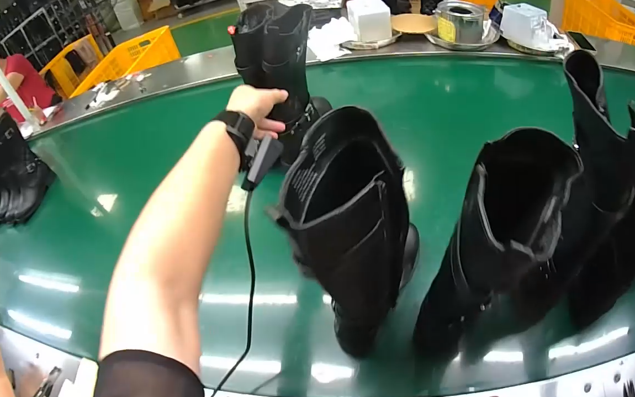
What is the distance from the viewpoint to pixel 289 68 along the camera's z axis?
1.633ft

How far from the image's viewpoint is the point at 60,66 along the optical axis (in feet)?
7.30

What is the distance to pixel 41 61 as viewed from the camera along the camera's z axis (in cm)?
249.3

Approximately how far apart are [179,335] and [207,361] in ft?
0.99

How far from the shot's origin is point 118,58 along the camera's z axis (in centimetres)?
167.4

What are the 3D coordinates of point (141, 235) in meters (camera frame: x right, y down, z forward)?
(-0.140, 0.028, 0.241)

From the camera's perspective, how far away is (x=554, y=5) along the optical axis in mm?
1663

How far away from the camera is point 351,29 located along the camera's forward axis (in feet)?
3.05

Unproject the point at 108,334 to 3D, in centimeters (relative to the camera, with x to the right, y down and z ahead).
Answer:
(-15.0, 9.7, 19.5)

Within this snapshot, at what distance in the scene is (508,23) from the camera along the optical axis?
817 mm

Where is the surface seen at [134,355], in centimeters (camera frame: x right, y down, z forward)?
(-12.2, 10.3, 18.4)

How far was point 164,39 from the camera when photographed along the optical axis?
5.010ft

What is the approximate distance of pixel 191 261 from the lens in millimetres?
263
